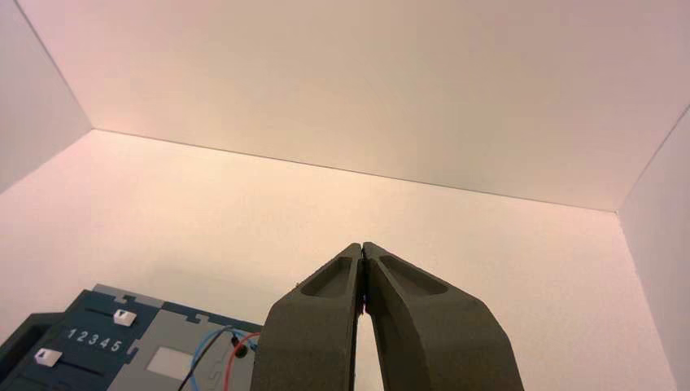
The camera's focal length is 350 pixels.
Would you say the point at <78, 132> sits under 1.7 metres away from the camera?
Yes
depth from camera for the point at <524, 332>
44.8 centimetres
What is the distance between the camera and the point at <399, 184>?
65.8 centimetres
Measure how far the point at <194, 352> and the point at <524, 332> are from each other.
40.2 centimetres
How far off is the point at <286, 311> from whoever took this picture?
8.0 centimetres
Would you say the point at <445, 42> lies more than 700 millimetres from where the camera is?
No
